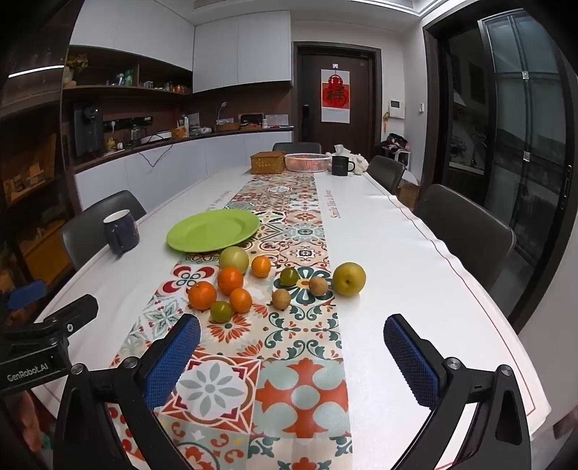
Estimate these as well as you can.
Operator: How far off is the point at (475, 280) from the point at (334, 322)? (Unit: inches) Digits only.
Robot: 12.0
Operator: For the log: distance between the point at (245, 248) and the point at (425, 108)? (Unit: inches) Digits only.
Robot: 82.6
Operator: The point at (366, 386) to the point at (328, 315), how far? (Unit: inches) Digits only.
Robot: 4.4
